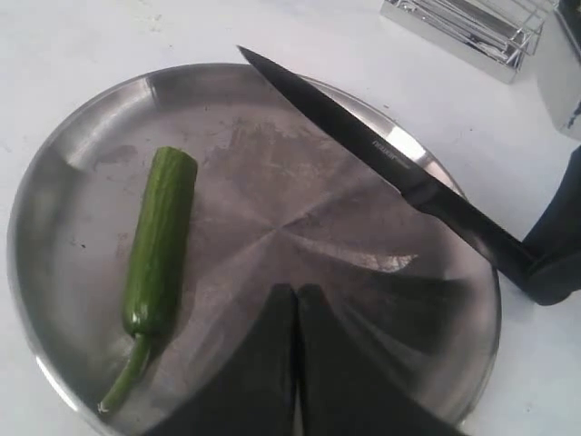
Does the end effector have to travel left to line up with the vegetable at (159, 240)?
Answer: Yes.
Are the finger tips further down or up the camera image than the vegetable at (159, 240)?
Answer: Down.
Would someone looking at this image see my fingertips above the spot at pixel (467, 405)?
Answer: Yes.
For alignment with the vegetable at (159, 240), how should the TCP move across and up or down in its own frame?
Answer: Left 6.3 cm / down 2.0 cm.
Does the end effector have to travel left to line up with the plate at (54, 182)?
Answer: Yes.
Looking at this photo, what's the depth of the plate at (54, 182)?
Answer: ~22.6 cm.
